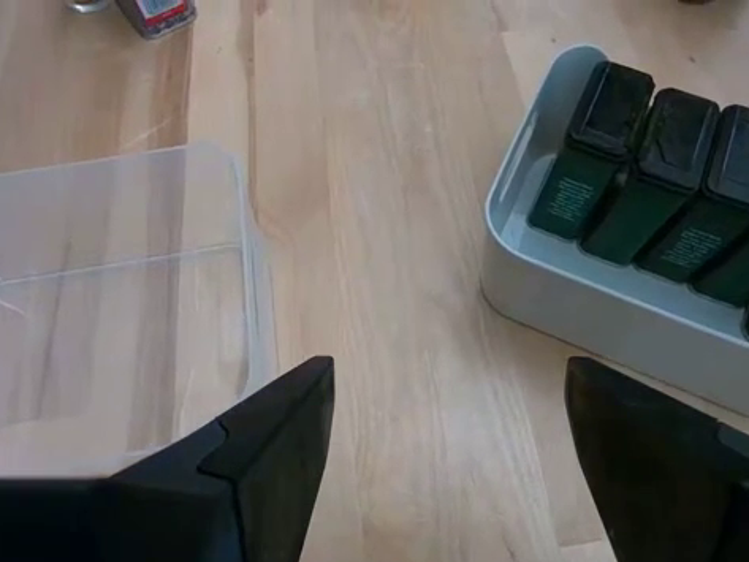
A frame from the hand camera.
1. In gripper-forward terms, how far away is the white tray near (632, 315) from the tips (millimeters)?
108 mm
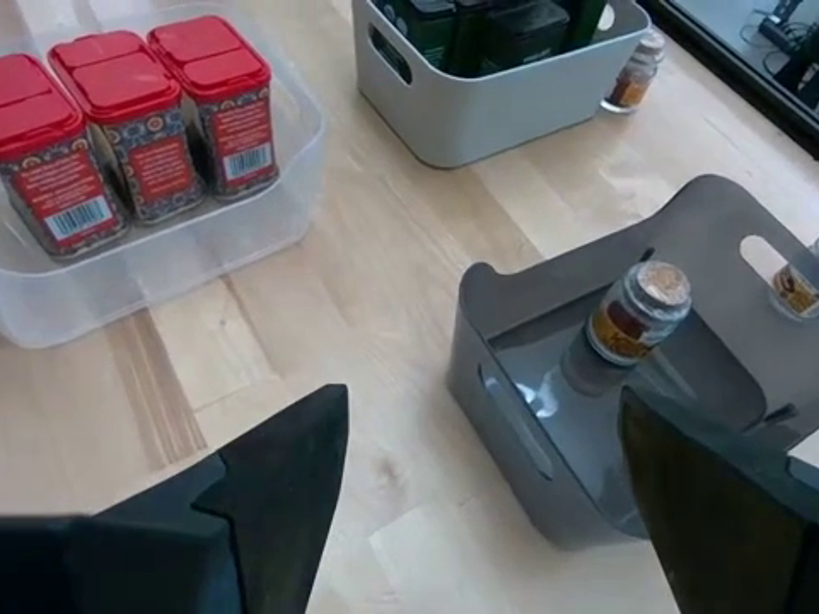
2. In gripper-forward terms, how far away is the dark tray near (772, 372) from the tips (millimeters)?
198 mm
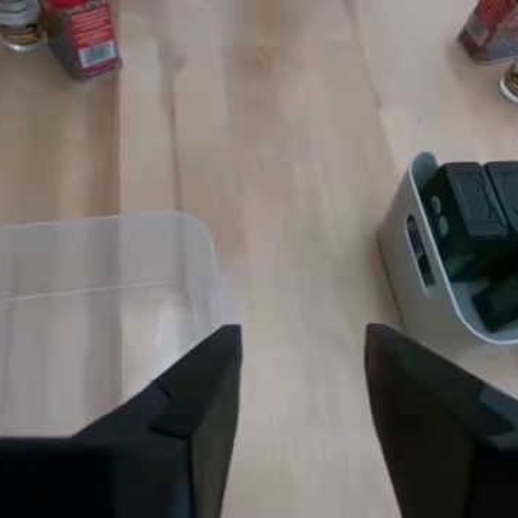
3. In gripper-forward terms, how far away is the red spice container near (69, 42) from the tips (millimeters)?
310 mm
